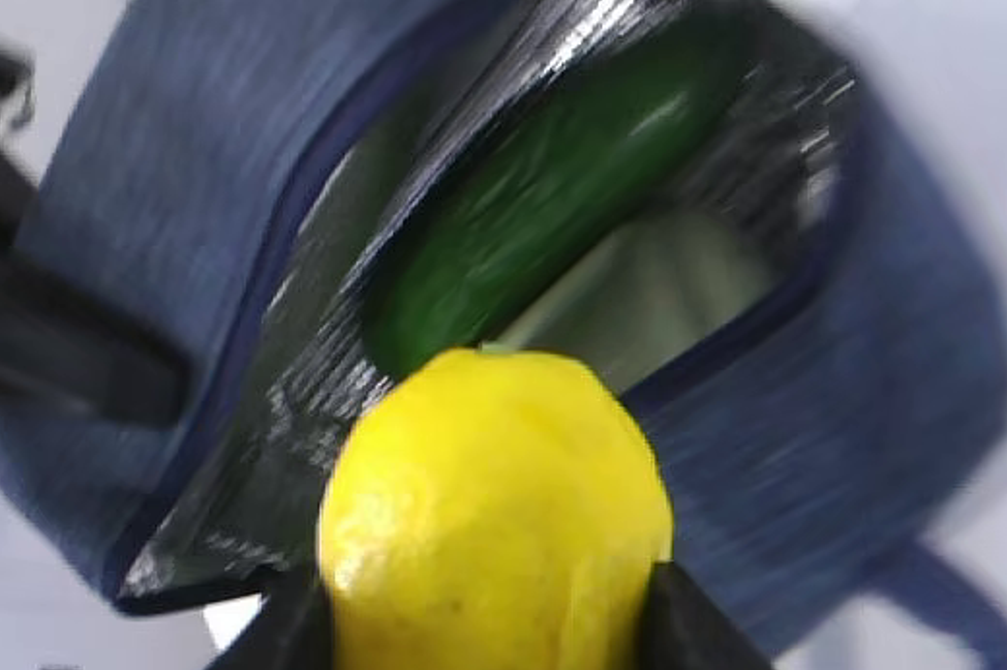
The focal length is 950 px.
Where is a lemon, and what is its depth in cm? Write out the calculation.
Location: (498, 519)
Edges: (329, 591), (634, 643)
Apparent span = √((634 − 329)² + (643 − 591)²) = 309 px
True span ≈ 3.5 cm
Distance = focal length × true span ÷ apparent span = 950 × 3.5 ÷ 309 = 10.8 cm
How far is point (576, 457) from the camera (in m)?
0.114
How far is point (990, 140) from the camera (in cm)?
27.7
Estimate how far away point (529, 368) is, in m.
0.122
